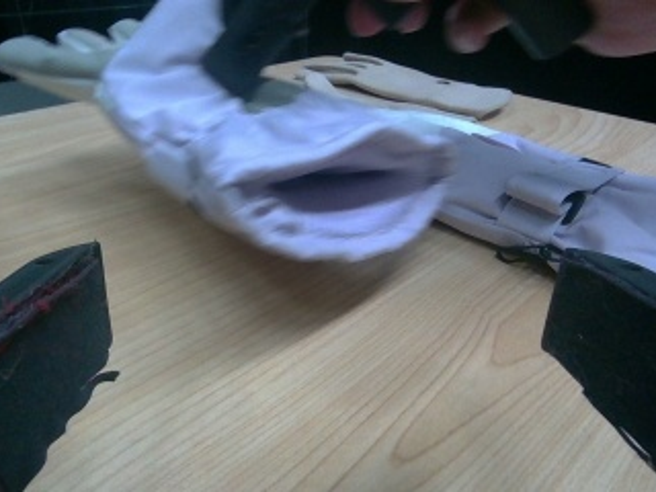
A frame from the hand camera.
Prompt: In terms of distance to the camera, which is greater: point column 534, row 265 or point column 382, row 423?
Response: point column 534, row 265

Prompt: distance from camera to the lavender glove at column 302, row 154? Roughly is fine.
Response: approximately 0.16 m

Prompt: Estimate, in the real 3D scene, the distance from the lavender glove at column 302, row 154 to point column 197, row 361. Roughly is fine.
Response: approximately 0.09 m

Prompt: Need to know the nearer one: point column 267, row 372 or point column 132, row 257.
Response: point column 267, row 372

